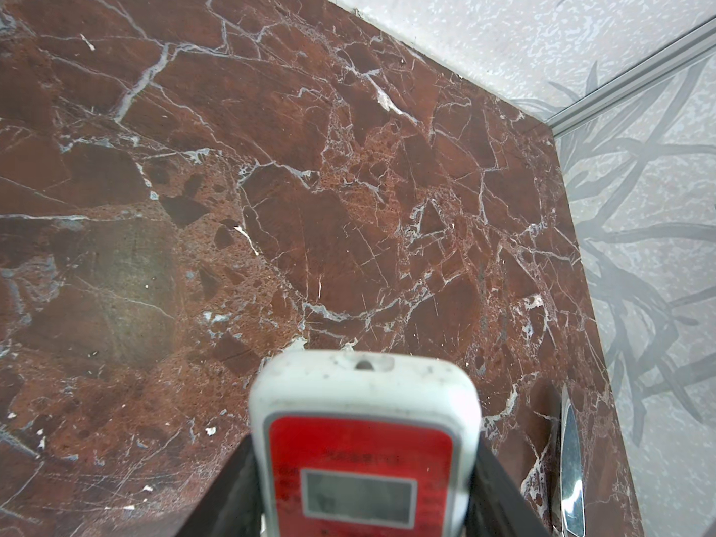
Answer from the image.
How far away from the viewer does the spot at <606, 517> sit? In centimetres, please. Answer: 46.9 centimetres
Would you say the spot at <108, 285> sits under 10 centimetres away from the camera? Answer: no
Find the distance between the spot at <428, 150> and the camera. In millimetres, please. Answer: 433 millimetres
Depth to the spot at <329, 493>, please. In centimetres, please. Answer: 8.3 centimetres
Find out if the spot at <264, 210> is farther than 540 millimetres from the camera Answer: no
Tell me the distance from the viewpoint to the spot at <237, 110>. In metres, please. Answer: 0.299 metres
